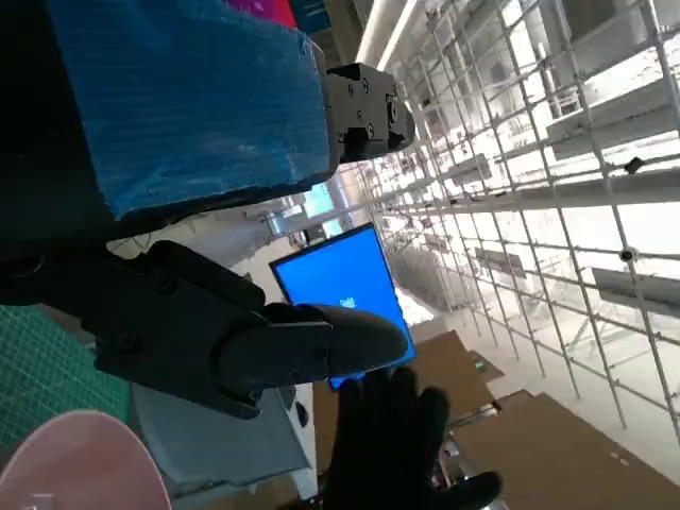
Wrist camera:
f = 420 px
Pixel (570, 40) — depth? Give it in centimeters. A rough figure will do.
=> The camera is 291 cm from pixel (570, 40).
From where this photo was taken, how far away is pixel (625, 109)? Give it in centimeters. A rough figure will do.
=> About 269 cm.
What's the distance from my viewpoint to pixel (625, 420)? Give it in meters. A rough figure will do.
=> Roughly 3.29 m from the viewpoint.
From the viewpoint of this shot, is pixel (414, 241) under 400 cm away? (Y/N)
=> N.
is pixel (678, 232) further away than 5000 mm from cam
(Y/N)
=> N.
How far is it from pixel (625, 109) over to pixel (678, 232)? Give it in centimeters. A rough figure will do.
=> approx 87 cm
